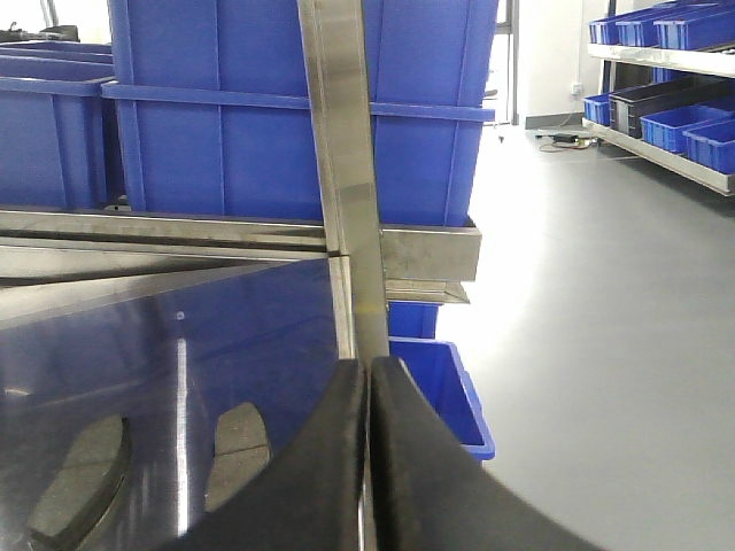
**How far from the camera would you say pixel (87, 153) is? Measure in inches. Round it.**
Around 28 in.

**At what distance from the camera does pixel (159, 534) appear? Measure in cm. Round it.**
Estimated at 31 cm.

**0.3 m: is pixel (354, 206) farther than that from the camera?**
yes

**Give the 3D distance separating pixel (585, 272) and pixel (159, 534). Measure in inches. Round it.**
The distance is about 108 in.

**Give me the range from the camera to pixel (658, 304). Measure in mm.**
Depth: 2453 mm.

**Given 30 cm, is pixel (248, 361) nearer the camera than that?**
no

